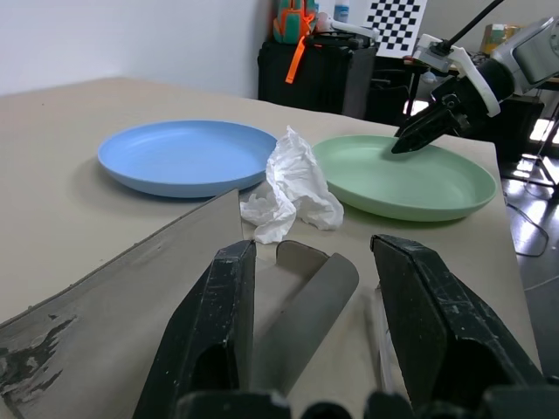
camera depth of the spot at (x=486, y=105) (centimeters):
35
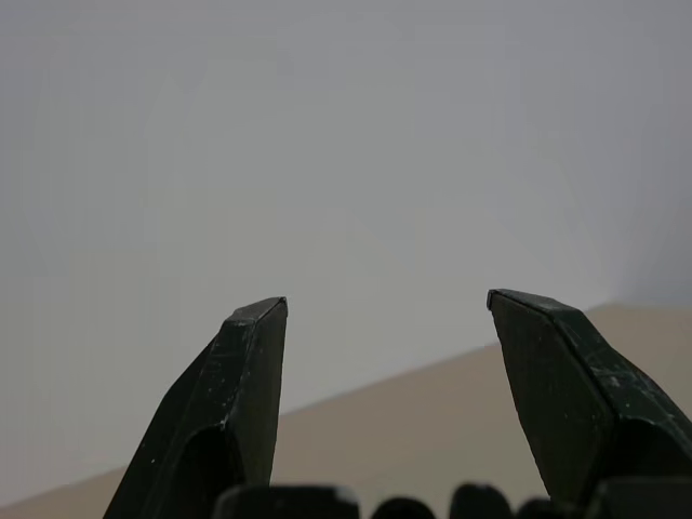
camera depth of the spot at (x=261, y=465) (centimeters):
7
